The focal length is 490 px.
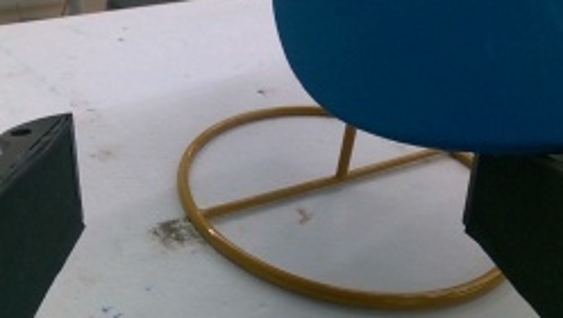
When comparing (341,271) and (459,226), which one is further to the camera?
(459,226)

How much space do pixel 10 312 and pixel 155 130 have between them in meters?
0.22

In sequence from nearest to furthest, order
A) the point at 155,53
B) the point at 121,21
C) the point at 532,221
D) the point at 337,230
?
1. the point at 532,221
2. the point at 337,230
3. the point at 155,53
4. the point at 121,21

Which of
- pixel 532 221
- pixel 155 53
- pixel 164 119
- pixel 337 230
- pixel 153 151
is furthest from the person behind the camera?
pixel 155 53

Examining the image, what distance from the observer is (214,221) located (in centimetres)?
21.8

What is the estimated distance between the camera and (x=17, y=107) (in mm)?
290

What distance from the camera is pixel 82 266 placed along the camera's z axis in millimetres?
185

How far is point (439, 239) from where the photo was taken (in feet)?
0.74

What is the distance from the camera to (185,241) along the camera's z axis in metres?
0.20

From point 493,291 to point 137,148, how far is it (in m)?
0.18

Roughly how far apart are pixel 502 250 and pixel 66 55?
0.36 m

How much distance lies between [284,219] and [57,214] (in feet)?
0.47

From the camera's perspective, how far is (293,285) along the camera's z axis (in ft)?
0.62

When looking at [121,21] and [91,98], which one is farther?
[121,21]

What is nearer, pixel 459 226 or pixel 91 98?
pixel 459 226

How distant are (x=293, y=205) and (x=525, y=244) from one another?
147mm

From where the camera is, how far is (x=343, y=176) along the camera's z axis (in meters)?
0.25

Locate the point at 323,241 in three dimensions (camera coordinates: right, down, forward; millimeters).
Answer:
(17, 35, 215)

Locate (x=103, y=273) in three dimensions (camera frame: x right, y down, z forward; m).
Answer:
(-0.068, 0.043, 0.184)

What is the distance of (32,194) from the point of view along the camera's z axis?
0.08m

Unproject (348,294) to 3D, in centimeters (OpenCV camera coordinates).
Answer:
(2.3, 4.8, 18.6)

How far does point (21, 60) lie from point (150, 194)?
0.21 m

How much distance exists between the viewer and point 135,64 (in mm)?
371
